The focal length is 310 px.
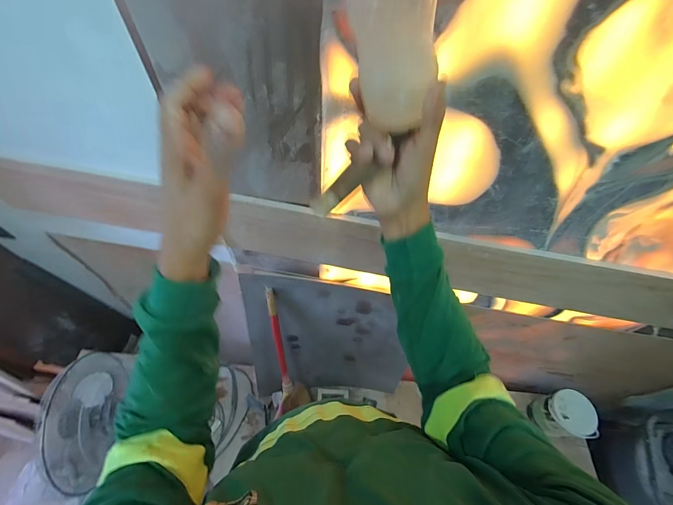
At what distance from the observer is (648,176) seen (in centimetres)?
51.9

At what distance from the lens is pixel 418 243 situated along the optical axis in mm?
372

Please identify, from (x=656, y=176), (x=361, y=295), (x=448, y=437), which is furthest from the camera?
(x=361, y=295)

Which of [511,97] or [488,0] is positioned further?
[511,97]

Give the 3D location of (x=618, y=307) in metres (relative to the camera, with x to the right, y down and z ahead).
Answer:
(0.810, 0.157, 0.885)

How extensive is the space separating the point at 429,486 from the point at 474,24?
19.76 inches

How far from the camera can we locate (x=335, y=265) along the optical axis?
920 mm

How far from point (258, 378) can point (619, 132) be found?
1366mm

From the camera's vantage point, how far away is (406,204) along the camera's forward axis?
0.360 meters

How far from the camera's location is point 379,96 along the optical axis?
305 millimetres

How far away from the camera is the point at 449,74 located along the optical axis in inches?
16.97

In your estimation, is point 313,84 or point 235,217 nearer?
point 313,84

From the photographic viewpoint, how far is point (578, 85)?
1.383ft

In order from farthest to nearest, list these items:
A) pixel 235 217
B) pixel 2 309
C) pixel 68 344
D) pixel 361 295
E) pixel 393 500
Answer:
1. pixel 68 344
2. pixel 2 309
3. pixel 361 295
4. pixel 235 217
5. pixel 393 500

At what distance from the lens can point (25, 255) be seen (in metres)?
1.269

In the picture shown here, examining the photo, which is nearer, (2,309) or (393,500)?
(393,500)

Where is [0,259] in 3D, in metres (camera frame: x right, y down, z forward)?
(-1.426, 0.032, 1.311)

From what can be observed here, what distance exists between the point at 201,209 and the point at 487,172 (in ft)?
1.670

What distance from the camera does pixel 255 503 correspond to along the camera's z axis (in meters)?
0.254

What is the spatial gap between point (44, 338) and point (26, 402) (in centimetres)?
27.6

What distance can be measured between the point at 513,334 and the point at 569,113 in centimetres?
89.8

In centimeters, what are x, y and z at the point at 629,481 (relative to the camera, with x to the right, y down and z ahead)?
(129.5, 101.4, 136.2)

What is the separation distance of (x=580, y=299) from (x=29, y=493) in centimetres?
195.7
